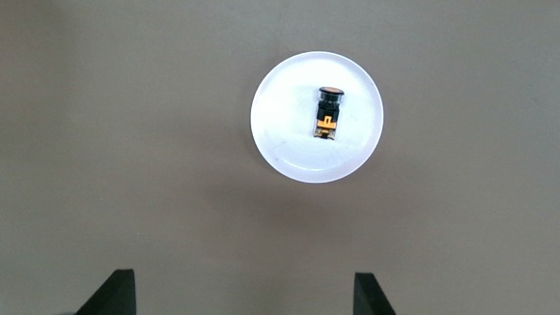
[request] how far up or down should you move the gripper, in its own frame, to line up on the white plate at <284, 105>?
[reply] Up 7.3 centimeters.
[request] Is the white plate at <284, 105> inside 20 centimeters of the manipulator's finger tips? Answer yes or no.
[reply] No.
